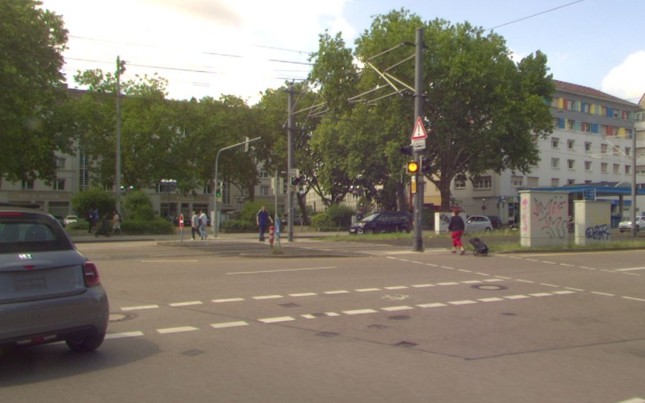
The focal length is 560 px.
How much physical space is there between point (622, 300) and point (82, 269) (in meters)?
8.99

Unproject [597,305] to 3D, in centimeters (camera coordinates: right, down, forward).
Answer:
(485, 177, 943)

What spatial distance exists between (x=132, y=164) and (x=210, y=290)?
5626 centimetres

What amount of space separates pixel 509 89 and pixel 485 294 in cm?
4122

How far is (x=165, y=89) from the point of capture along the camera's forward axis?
7270cm

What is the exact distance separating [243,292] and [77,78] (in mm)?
69195

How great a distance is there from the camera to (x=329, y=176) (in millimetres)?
64588

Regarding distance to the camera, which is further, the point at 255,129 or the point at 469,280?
the point at 255,129

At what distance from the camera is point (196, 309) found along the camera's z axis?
873 cm

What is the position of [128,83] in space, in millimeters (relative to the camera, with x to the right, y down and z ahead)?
(-24906, -14784, 76016)

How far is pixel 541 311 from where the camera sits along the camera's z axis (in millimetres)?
8713

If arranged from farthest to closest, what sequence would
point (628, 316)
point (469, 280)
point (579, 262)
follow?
1. point (579, 262)
2. point (469, 280)
3. point (628, 316)

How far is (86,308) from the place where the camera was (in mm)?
5594

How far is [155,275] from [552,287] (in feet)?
28.9

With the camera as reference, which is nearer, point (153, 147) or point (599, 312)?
point (599, 312)

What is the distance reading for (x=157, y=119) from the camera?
6572 centimetres

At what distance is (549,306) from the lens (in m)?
9.17

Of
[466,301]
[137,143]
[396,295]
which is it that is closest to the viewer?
[466,301]

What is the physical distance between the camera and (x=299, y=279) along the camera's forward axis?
12.5 m

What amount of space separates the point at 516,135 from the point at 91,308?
4929 centimetres

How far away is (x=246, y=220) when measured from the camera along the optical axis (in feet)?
145

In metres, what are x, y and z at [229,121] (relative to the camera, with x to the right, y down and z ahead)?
(-11.57, -9.82, 72.73)
